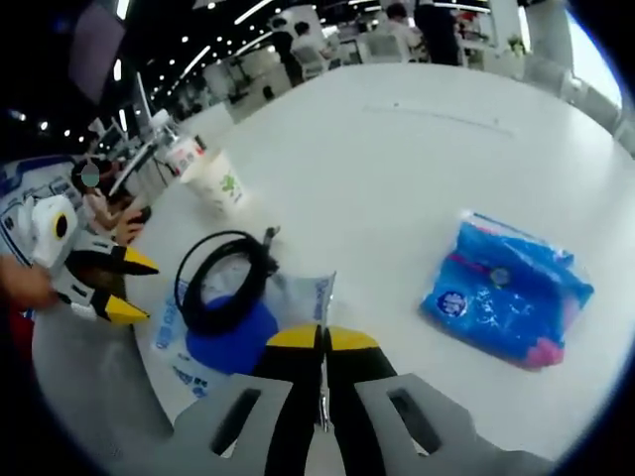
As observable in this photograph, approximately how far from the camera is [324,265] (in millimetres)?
181

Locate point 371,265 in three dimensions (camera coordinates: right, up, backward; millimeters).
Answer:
(41, -25, -167)

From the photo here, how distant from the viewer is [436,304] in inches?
4.67

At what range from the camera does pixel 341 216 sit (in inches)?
8.20

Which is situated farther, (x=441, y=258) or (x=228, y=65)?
(x=228, y=65)

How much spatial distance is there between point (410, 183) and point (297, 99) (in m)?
0.55

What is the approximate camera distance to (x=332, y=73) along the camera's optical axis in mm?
742

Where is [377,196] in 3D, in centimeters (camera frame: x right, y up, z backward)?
(5.7, 3.8, -20.9)

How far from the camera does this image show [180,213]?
34.7 cm

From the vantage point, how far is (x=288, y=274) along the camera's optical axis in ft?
0.61

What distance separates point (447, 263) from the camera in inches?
4.87

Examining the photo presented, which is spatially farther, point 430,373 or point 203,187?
point 203,187

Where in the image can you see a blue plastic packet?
[506, 297]

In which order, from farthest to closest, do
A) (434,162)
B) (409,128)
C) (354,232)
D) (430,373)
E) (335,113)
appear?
(335,113) → (409,128) → (434,162) → (354,232) → (430,373)

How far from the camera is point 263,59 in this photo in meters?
3.34

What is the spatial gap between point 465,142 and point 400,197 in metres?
0.15

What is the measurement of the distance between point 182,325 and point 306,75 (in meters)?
3.17

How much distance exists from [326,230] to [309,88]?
679mm
